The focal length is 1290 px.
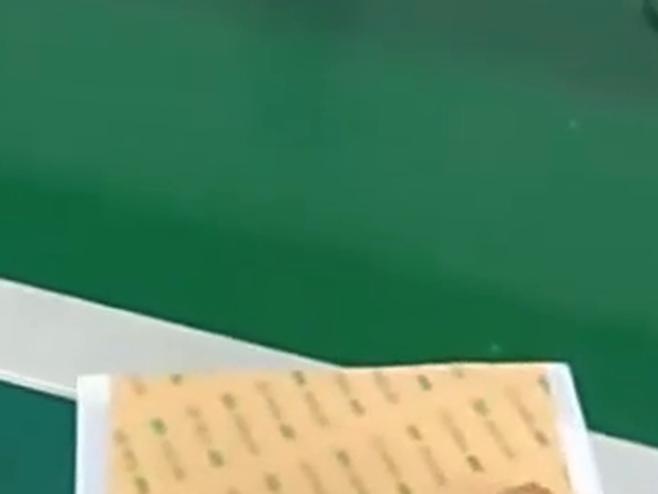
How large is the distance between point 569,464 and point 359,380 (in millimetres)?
76

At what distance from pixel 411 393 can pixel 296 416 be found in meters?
0.041

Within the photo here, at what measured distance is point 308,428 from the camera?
1.427ft

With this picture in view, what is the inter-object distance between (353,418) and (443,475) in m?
0.036

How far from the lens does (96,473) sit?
0.416 m

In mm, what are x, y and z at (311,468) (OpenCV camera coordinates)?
(-6, 74, 426)

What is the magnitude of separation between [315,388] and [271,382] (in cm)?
1.5

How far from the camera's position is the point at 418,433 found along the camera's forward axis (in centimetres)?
43.6

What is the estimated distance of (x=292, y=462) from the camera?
0.427 m

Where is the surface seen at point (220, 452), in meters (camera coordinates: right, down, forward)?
(-0.036, 0.069, 0.426)

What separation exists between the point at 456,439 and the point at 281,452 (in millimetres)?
60

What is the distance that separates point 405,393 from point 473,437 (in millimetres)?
28

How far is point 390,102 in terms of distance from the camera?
3.172 feet

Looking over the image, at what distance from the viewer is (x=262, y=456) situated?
42.7 cm

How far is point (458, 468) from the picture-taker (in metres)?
0.430

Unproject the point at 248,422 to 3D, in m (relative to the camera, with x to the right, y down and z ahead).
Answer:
(-0.027, 0.060, 0.434)

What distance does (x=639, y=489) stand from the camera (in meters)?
0.430

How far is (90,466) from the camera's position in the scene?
1.371 feet
